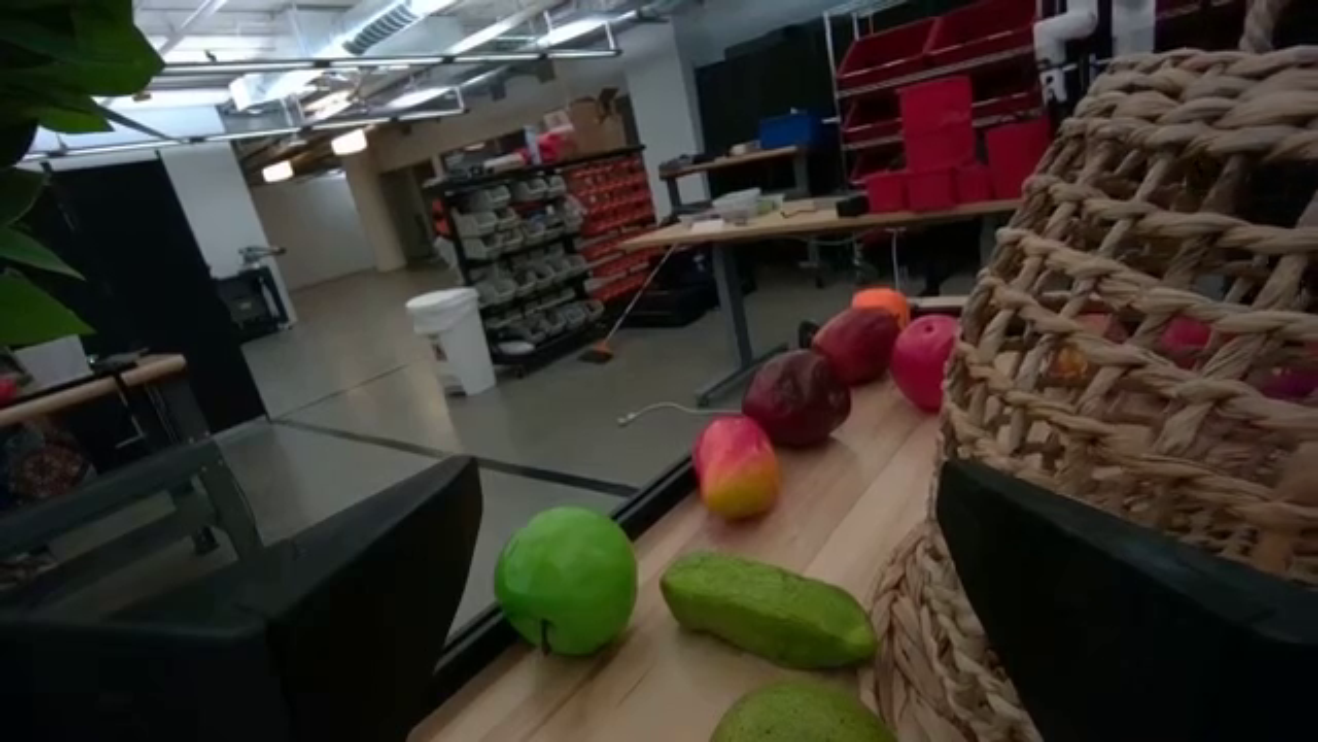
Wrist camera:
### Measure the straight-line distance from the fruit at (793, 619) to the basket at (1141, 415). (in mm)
203 mm

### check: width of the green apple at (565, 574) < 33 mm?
No

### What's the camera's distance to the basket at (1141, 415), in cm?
16.6 cm

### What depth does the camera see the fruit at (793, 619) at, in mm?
327 mm

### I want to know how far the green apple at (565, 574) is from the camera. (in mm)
362 mm

